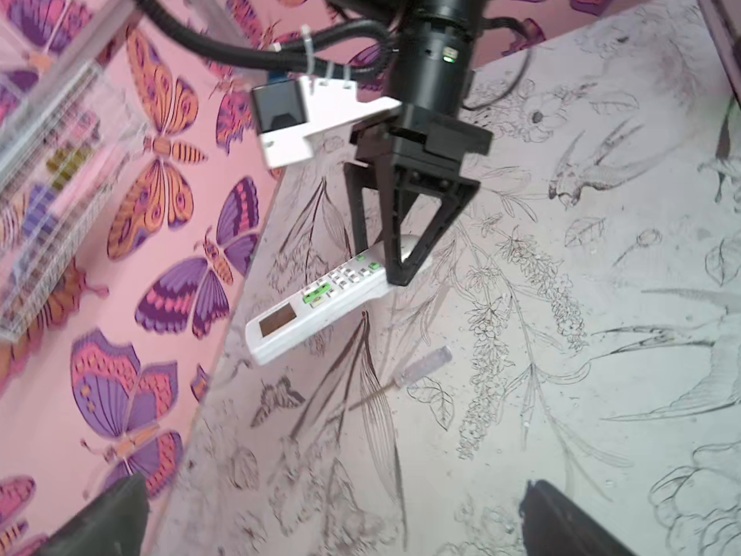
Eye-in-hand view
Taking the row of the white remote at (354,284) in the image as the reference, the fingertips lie below it.
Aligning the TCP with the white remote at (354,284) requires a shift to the right.
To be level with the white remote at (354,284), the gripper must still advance 0.18m.
